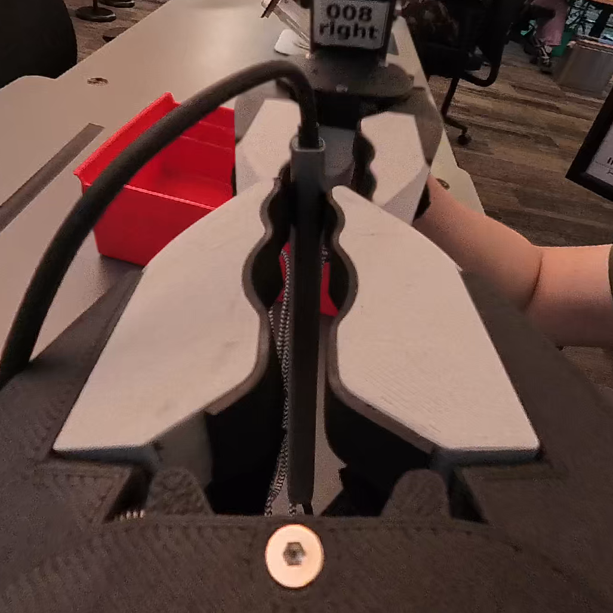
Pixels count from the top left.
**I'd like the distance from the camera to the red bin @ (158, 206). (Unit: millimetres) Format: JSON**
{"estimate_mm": 420}

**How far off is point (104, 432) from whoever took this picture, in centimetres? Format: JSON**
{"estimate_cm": 7.0}

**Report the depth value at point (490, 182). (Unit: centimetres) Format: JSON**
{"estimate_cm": 230.1}

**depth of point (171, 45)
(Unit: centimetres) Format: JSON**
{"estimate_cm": 102.5}

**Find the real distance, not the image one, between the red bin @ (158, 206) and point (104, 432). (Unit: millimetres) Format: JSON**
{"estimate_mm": 382}

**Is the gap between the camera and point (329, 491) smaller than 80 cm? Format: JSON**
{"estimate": true}

